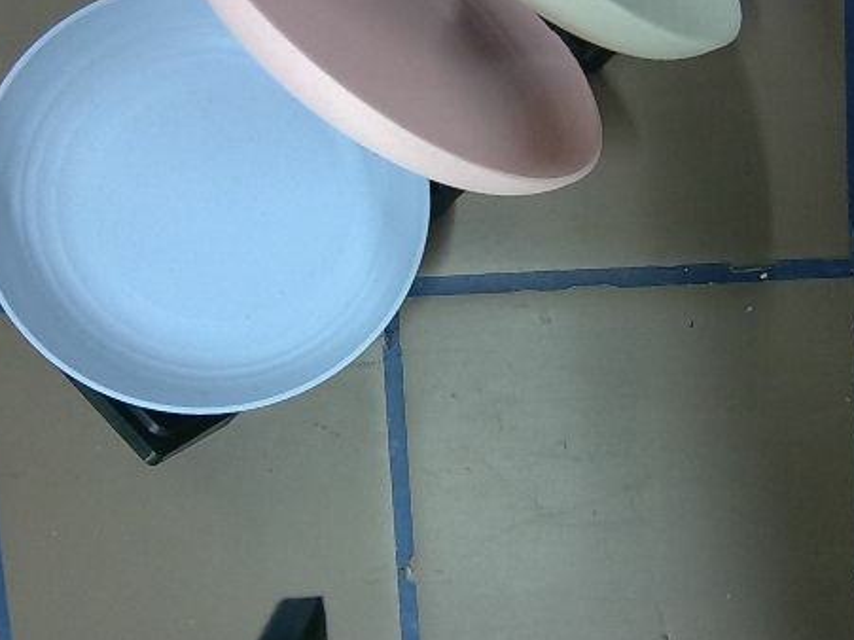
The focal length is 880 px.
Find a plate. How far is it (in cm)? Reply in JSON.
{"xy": [197, 248], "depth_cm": 44.4}
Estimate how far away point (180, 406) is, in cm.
39.8
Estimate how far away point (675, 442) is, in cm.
45.0
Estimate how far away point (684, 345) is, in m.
0.444
